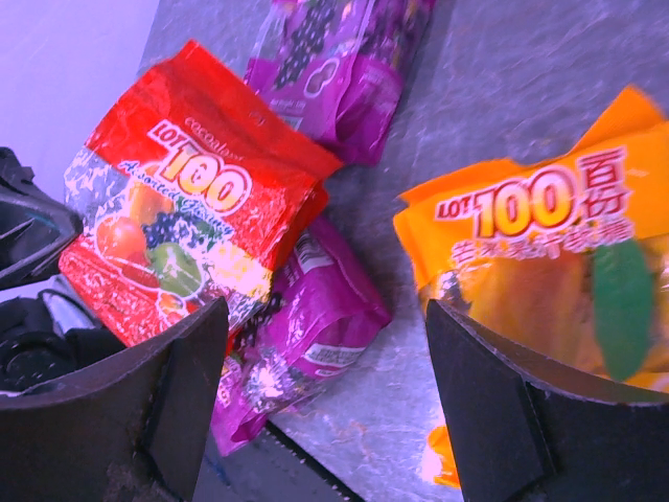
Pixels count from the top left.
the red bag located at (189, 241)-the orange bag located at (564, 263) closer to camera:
orange bag
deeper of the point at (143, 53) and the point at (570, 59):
point at (143, 53)
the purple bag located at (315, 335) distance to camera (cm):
24
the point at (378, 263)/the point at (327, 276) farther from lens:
point at (378, 263)
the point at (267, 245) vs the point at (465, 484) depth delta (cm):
13
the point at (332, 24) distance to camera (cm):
29
